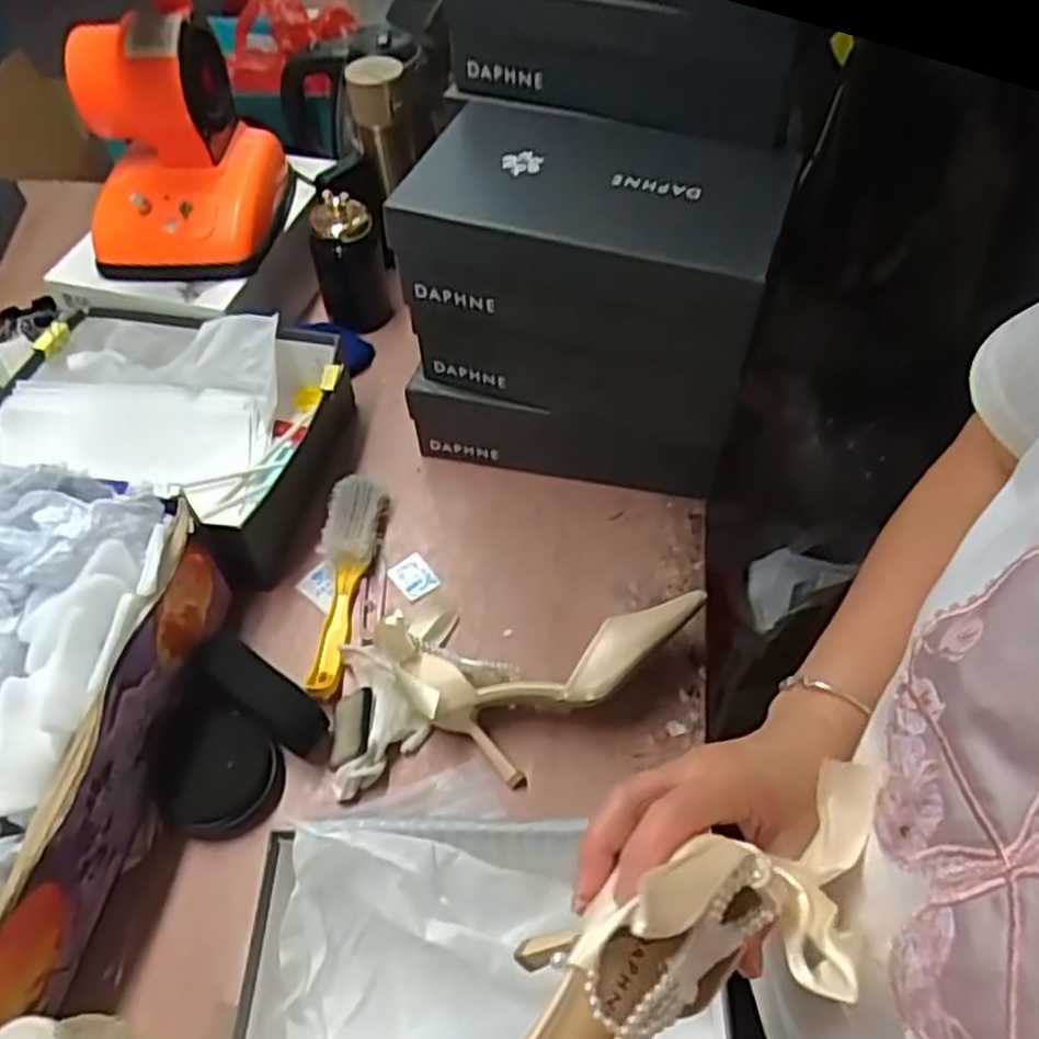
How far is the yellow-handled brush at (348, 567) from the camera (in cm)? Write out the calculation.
Edges: (367, 477), (313, 697)
Physical size across the view ≈ 21.0 cm
Size in the image = √((367 - 313)² + (697 - 477)²) = 227 px
Focal length ≈ 840 px
Depth = focal length × physical size / size in the image = 840 × 21.0 / 227 = 77.7 cm
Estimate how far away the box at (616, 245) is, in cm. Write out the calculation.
Edges: (385, 202), (768, 269)
Physical size across the view ≈ 32.3 cm
Size in the image = √((768 - 385)² + (269 - 202)²) = 389 px
Depth = focal length × physical size / size in the image = 840 × 32.3 / 389 = 69.7 cm
